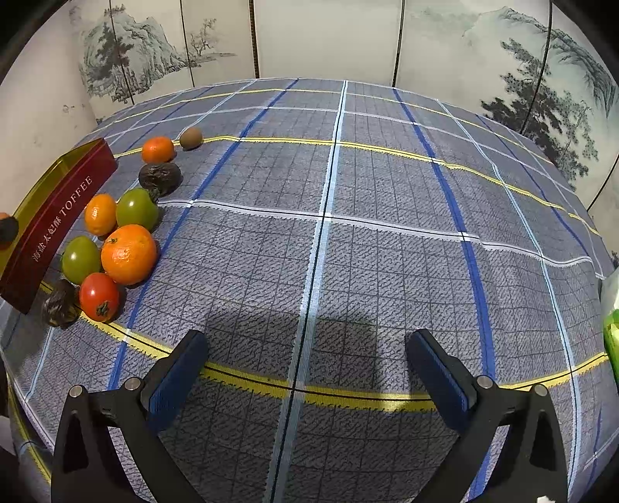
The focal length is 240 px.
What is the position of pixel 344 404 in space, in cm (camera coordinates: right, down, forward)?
(1.7, 6.5, 9.5)

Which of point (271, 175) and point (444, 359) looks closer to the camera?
point (444, 359)

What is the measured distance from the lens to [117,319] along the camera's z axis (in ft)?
0.373

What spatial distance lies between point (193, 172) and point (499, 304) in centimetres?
27.1

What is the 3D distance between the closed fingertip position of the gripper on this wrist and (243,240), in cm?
7.0

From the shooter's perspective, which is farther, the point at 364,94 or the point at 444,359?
the point at 364,94

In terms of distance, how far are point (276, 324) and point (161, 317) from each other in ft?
0.224

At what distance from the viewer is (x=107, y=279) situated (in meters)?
0.108

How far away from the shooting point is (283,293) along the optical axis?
0.128m

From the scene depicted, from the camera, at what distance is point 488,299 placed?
0.120 m

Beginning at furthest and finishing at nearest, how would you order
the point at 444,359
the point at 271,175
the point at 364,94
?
the point at 364,94
the point at 271,175
the point at 444,359

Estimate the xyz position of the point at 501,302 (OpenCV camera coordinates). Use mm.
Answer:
(129, 26, 118)

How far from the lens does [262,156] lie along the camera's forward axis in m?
0.208

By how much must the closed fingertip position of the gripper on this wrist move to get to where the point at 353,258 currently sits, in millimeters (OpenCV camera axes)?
(26, -40, 12)

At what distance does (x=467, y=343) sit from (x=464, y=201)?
0.426ft

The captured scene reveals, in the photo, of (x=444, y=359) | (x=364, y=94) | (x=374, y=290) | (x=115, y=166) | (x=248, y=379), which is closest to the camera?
(x=444, y=359)

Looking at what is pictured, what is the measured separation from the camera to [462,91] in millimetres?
513

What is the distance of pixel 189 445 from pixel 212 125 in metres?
0.338

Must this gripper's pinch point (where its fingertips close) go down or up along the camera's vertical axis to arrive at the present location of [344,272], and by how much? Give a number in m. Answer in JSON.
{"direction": "up", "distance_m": 0.031}

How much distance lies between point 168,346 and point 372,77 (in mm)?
904

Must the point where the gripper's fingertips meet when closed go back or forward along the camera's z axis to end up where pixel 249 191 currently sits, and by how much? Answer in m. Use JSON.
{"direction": "forward", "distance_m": 0.048}

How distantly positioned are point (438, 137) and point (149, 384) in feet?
1.189

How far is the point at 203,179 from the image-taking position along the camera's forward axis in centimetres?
18.8

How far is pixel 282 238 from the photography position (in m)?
0.149

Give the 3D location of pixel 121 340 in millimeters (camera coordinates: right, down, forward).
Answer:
(-113, 47, 107)

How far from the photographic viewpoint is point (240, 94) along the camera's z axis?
0.348 m

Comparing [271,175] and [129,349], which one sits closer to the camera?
[129,349]
